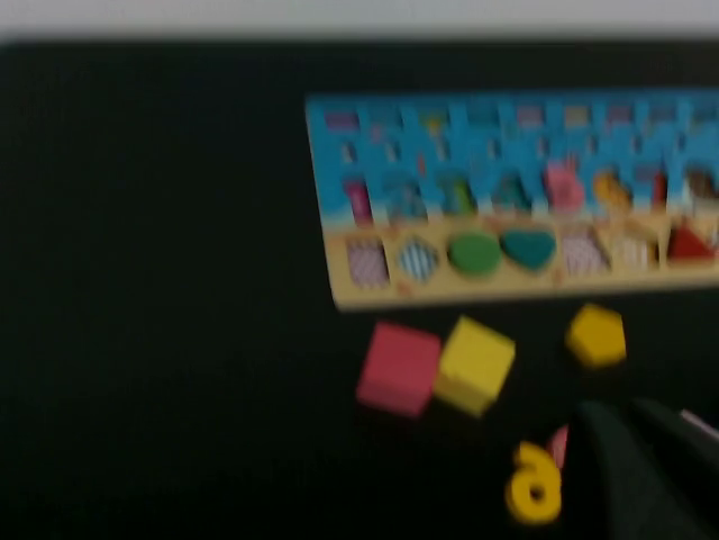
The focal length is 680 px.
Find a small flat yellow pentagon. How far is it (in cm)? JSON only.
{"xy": [595, 335], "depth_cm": 44.4}
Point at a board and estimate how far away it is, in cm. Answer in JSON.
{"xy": [337, 281], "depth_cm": 46.1}
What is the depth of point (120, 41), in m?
0.556
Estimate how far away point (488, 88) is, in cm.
59.8
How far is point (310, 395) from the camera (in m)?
0.413
